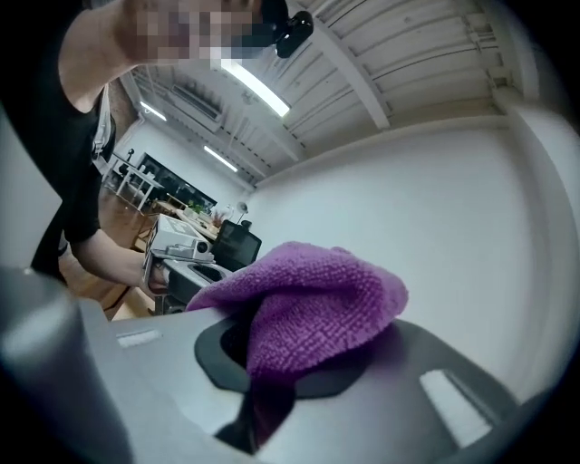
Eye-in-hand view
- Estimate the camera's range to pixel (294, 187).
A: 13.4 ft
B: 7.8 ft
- B
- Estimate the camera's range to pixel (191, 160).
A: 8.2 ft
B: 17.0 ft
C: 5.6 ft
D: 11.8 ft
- D
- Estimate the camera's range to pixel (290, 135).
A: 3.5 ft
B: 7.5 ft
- B
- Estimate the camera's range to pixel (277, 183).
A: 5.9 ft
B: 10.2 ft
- B
